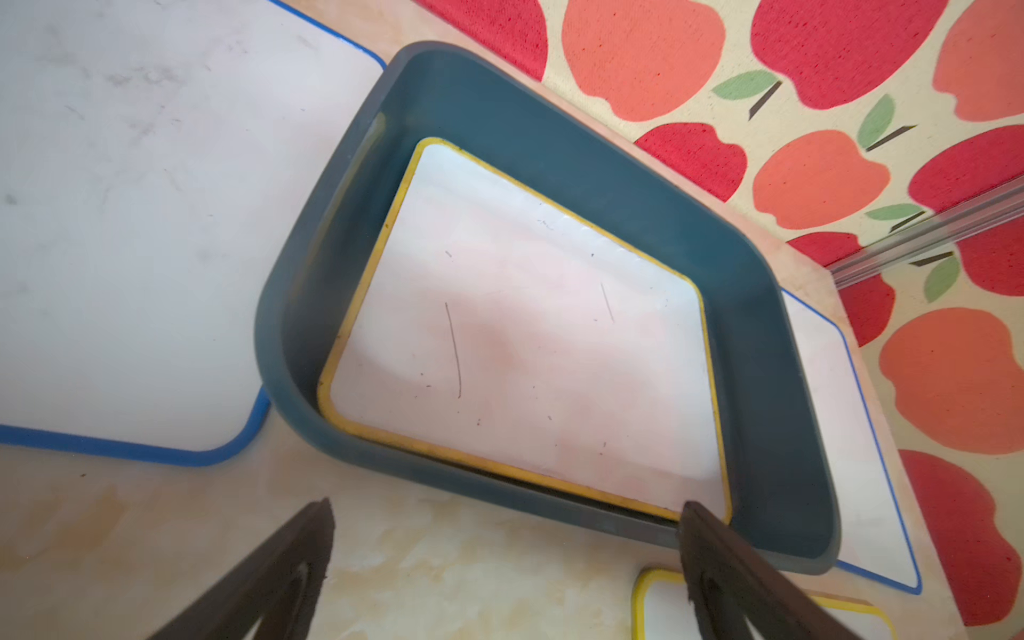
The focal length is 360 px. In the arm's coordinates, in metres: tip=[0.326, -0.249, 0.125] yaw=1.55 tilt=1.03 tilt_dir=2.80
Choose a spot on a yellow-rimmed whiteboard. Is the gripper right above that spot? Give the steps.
Yellow-rimmed whiteboard: pixel (527, 344)
Going straight down, the gripper lands at: (407, 513)
Gap right in the image ≈ 0.065 m
Gap up in the image ≈ 0.093 m
Image right, in the arm's axes = (cos(yaw), sin(yaw)) = (cos(1.55), sin(1.55)) = (0.021, 1.000)
Image up, in the arm's axes = (-sin(yaw), cos(yaw)) = (-1.000, 0.021)
Move = gap right × image right + gap up × image up = 0.065 × (0.021, 1.000) + 0.093 × (-1.000, 0.021) = (-0.092, 0.067) m
Goal = tip + move = (0.326, -0.249) + (-0.092, 0.067) = (0.234, -0.182) m
Distance to move = √((-0.092)² + 0.067²) = 0.114 m
Lined up (within 0.02 m)? 0.114 ≥ 0.02, so no
